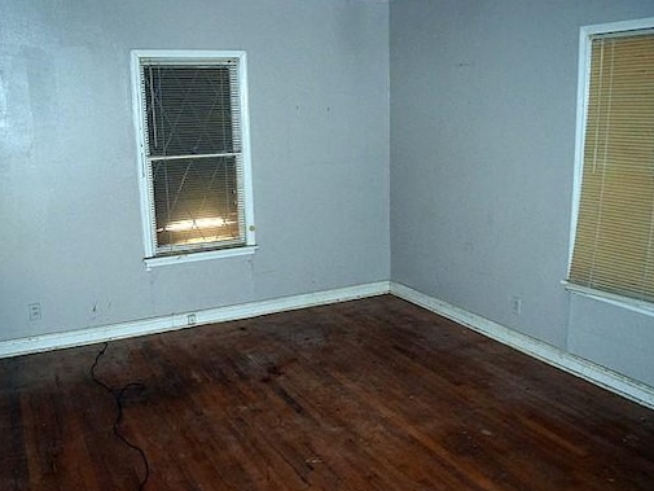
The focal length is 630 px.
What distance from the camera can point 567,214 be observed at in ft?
12.8

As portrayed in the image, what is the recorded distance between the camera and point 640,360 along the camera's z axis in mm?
3528

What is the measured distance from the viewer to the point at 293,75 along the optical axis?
16.5 feet

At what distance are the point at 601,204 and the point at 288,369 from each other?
7.19ft

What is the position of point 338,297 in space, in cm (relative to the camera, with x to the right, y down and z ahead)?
(10, 46, 556)

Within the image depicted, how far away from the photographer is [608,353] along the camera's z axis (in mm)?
3723

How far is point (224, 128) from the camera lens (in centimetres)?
491

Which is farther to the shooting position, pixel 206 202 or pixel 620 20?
pixel 206 202

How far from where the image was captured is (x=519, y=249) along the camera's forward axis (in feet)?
14.1

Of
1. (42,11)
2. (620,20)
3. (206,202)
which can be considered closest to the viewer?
(620,20)

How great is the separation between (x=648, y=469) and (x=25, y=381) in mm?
3608

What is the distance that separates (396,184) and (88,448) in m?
3.33

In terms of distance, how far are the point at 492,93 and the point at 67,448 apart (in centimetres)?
343

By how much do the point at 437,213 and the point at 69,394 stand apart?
2.98 m

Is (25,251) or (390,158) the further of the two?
(390,158)

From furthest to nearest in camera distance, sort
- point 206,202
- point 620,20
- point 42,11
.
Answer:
1. point 206,202
2. point 42,11
3. point 620,20

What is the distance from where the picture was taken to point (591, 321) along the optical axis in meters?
3.80

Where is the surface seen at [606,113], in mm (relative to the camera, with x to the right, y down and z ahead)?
(1586, -749, 3582)

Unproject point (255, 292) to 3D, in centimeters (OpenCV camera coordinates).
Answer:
(-59, 39, 521)

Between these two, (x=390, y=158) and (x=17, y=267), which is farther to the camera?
(x=390, y=158)

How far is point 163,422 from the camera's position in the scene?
3495mm

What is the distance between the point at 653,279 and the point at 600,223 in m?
0.44

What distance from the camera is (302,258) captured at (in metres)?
5.35
